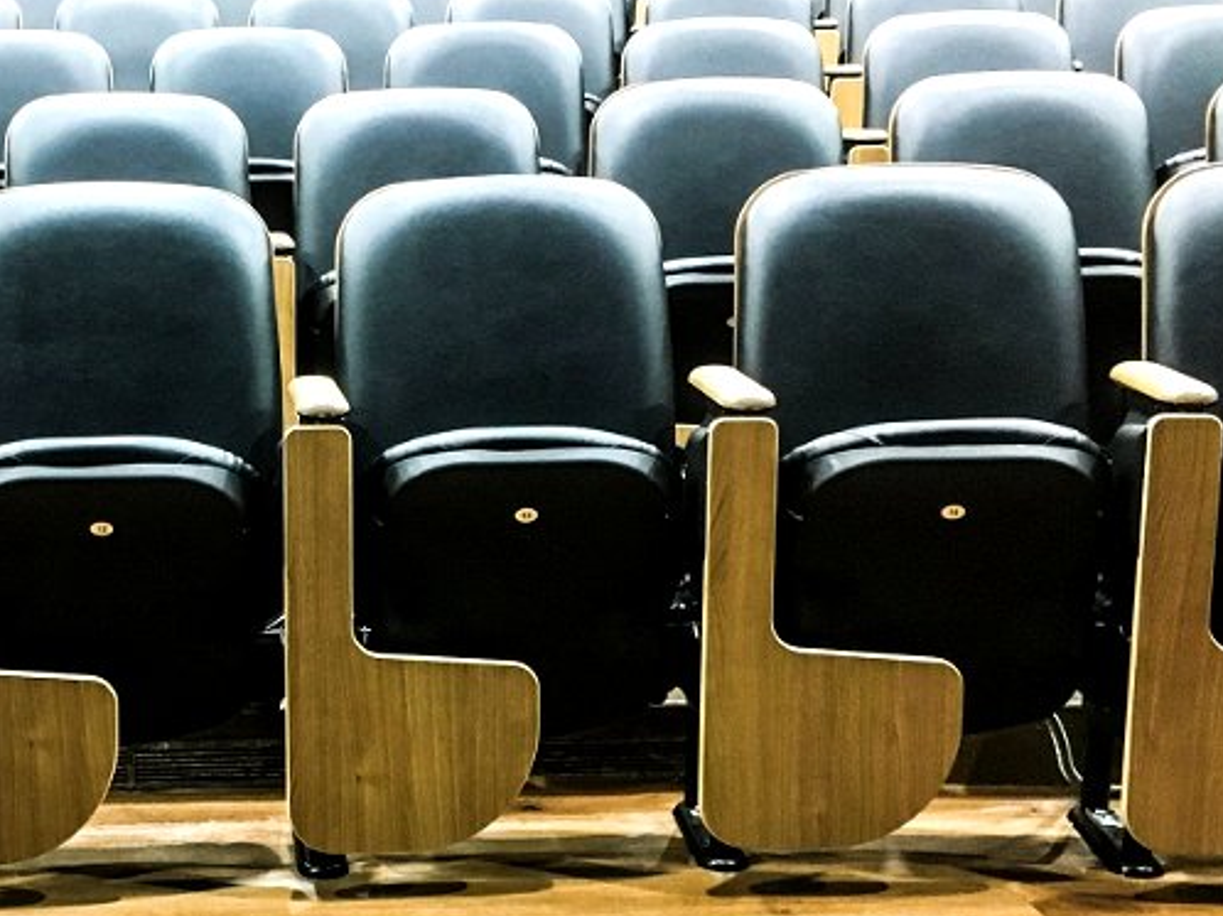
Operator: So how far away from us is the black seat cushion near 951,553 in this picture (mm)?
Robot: 3889
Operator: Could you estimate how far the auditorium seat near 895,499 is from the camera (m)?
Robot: 3.870
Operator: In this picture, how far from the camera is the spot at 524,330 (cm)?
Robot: 411.9
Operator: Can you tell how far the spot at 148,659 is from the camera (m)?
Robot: 3.950
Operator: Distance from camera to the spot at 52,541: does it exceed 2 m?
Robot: yes
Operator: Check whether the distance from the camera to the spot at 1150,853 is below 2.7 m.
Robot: no
